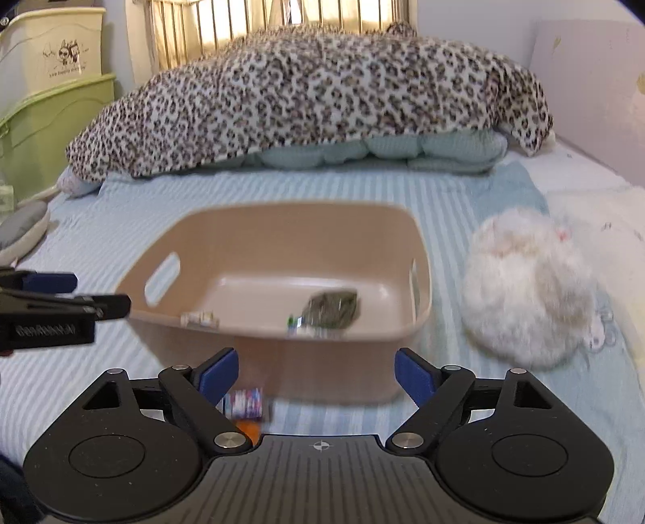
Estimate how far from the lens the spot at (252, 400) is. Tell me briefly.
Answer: I'd say 25.4 centimetres.
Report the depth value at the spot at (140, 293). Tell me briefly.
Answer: About 28.9 centimetres from the camera.
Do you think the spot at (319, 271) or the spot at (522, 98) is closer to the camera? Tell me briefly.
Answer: The spot at (319, 271) is in front.
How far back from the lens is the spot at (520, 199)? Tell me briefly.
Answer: The depth is 52.5 centimetres.
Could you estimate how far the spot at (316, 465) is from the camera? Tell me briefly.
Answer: 5.1 centimetres, roughly.
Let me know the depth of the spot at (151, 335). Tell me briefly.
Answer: It's roughly 23.7 centimetres from the lens.
